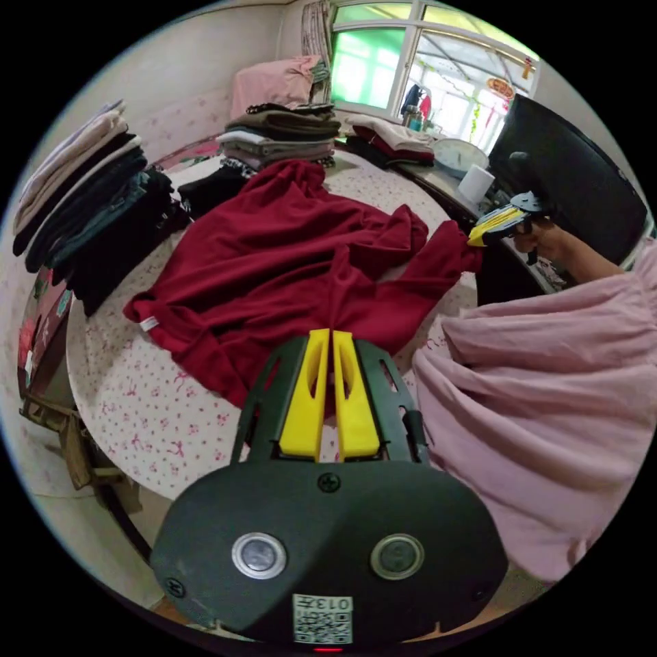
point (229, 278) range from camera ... 9.7 inches
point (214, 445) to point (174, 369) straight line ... 4.7 inches
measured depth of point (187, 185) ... 11.0 inches
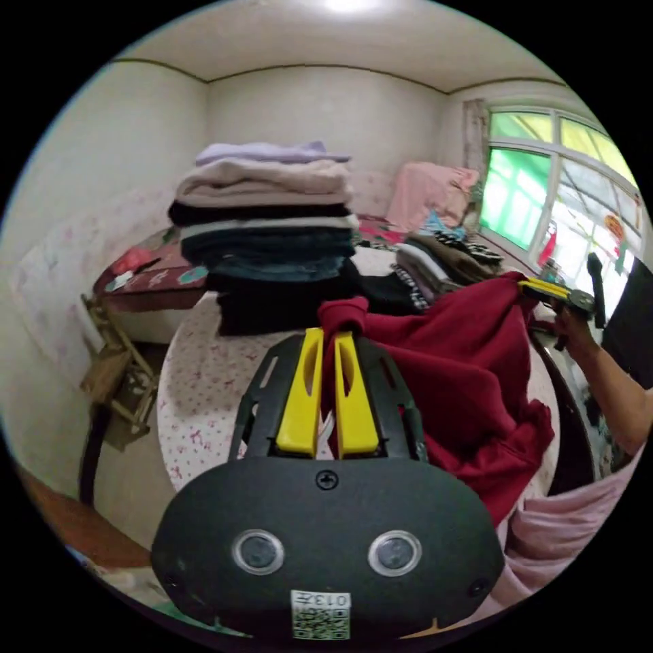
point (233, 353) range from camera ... 14.6 inches
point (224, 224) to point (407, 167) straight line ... 84.9 inches
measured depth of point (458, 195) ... 45.2 inches
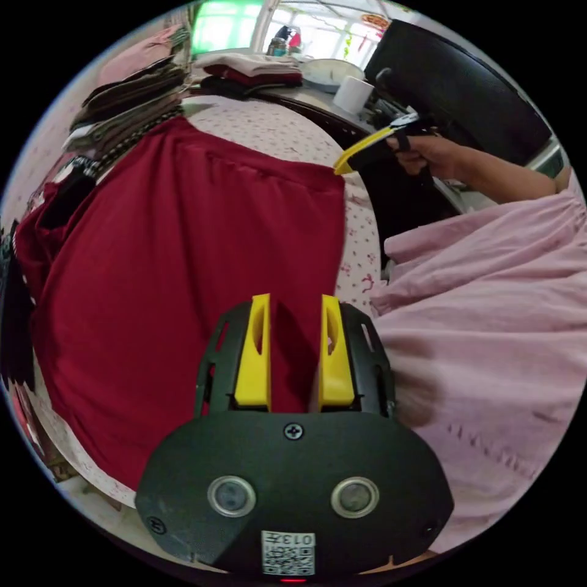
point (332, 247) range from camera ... 7.8 inches
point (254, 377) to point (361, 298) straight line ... 6.5 inches
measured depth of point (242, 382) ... 2.6 inches
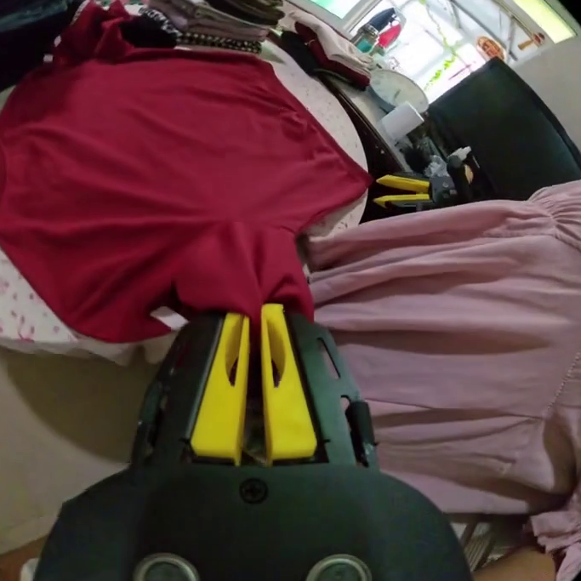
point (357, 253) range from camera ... 11.8 inches
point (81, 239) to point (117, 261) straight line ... 1.9 inches
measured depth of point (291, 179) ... 14.1 inches
